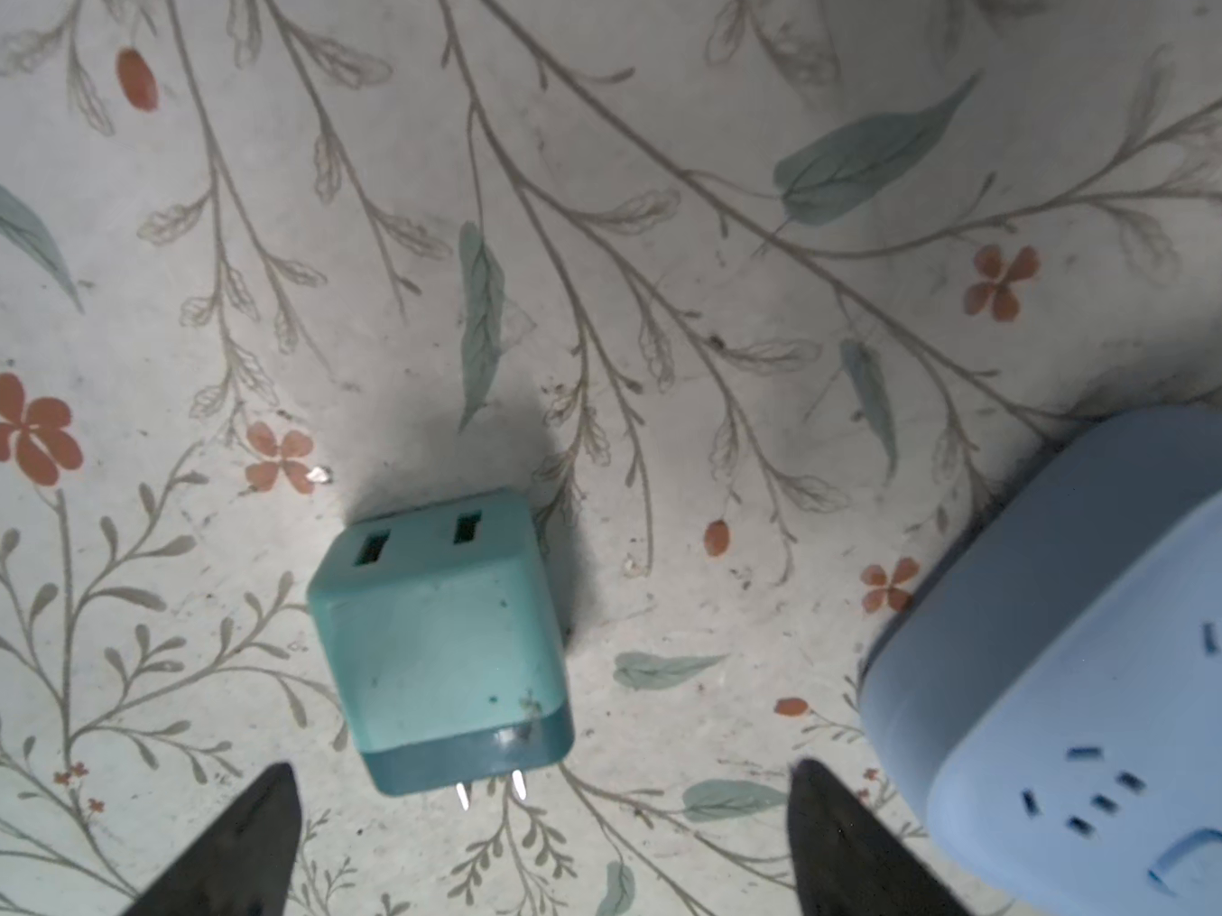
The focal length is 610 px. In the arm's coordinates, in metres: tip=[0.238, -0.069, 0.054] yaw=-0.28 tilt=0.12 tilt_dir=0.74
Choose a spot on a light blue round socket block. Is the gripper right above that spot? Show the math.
Light blue round socket block: at (429, 602)
Spot straight below the gripper: (530, 714)
Offset right in the image ~ -0.017 m
Offset up in the image ~ 0.022 m
Image right, in the arm's axes = (cos(yaw), sin(yaw)) = (cos(-0.28), sin(-0.28)) = (0.961, -0.276)
Image up, in the arm's axes = (-sin(yaw), cos(yaw)) = (0.276, 0.961)
Move = offset right * image right + offset up * image up = -0.017 * (0.961, -0.276) + 0.022 * (0.276, 0.961) = (-0.010, 0.026) m
Goal = tip + move = (0.238, -0.069) + (-0.010, 0.026) = (0.228, -0.043) m
Length of the move = sqrt((-0.010)**2 + 0.026**2) = 0.028 m
Lined up (within 0.02 m)? 0.028 >= 0.02, so no
